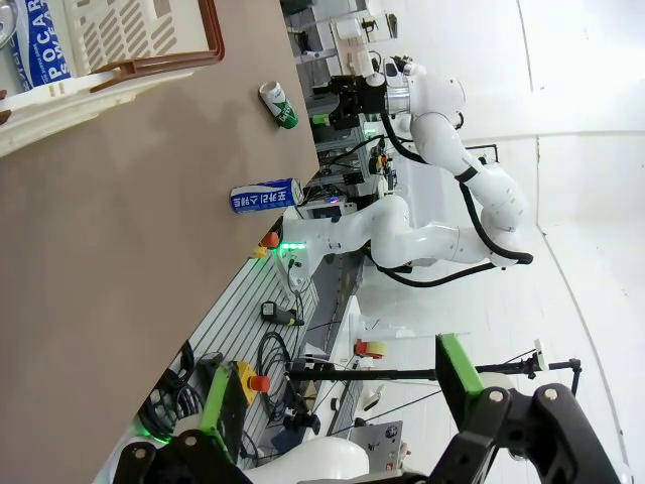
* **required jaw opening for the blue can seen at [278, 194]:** 49mm
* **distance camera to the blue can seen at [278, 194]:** 659mm
